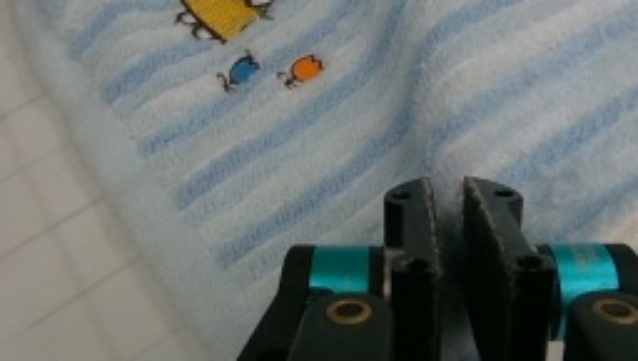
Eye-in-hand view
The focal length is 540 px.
Query: Quick one: depth of point (230,265) (m)? Round it. Leave out the unit.
Result: 0.11
Query: please estimate depth for point (46,317)
Report lengths in m. Round it. Leave out the unit.
Result: 0.12
Query: Please report the distance between the lens and the towel near (561,58). Report lengths in m. Round it. Leave out the unit.
Result: 0.12
Query: Range to point (110,332) (m)? Round it. Leave out the unit.
Result: 0.12
